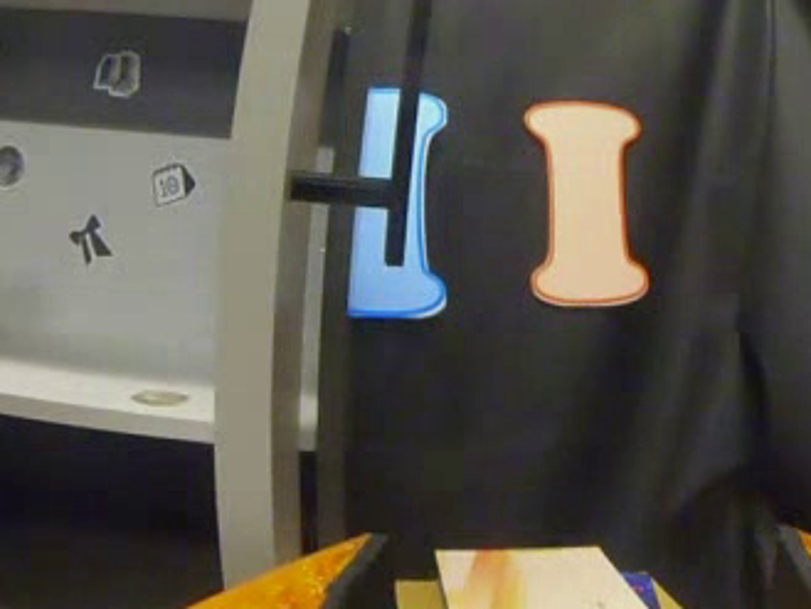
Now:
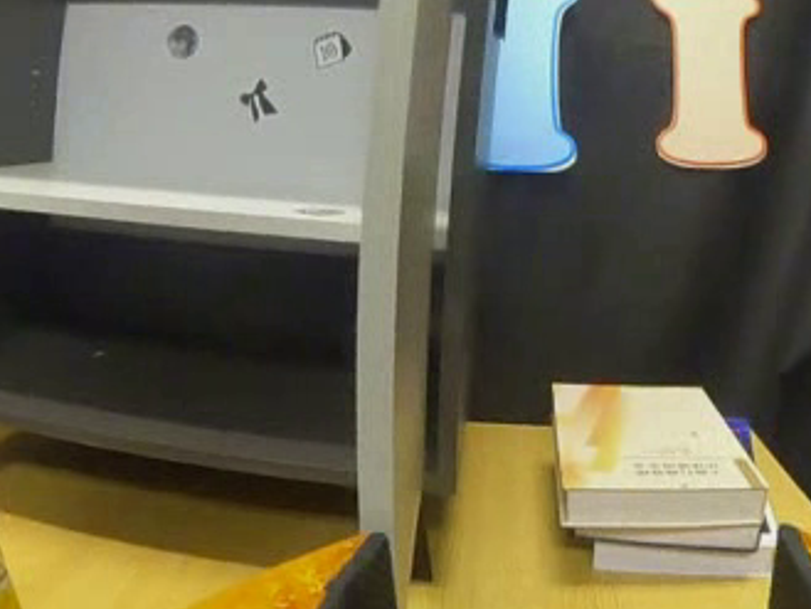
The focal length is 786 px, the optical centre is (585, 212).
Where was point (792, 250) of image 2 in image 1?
[677, 390]
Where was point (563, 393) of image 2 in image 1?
[449, 563]
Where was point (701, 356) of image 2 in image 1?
[587, 510]
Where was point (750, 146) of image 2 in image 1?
[630, 281]
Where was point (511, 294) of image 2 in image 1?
[380, 453]
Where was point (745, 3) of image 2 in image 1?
[624, 125]
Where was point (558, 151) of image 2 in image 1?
[426, 295]
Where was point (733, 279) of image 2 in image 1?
[615, 425]
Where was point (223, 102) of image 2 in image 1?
[50, 239]
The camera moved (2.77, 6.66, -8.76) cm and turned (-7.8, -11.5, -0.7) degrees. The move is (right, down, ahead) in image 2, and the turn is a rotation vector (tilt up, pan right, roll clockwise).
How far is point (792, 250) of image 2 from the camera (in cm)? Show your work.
In image 1: (677, 390)
Lens distortion: too large to triangulate
Depth by eye ≈ 112.8 cm
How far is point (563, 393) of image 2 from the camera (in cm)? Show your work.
In image 1: (449, 563)
Lens distortion: too large to triangulate
Depth by eye ≈ 80.8 cm
